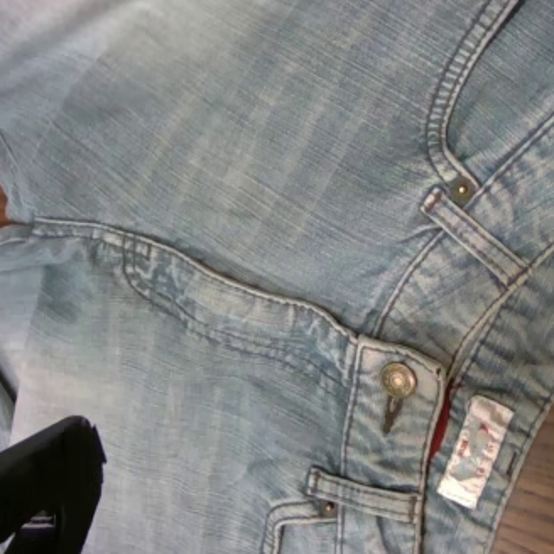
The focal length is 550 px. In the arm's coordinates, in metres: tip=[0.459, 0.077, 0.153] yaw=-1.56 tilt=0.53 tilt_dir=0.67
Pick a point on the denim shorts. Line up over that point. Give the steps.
Denim shorts: at (348, 151)
Going straight down, the gripper lands at: (478, 318)
Gap right in the image ≈ -0.063 m
Gap up in the image ≈ 0.078 m
Image right, in the arm's axes = (cos(yaw), sin(yaw)) = (cos(-1.56), sin(-1.56)) = (0.011, -1.000)
Image up, in the arm's axes = (-sin(yaw), cos(yaw)) = (1.000, 0.011)
Move = gap right * image right + gap up * image up = -0.063 * (0.011, -1.000) + 0.078 * (1.000, 0.011) = (0.077, 0.064) m
Goal = tip + move = (0.459, 0.077) + (0.077, 0.064) = (0.536, 0.141) m
Length of the move = sqrt(0.077^2 + 0.064^2) = 0.100 m
Lined up before moving (within 0.02 m)? 0.100 >= 0.02, so no
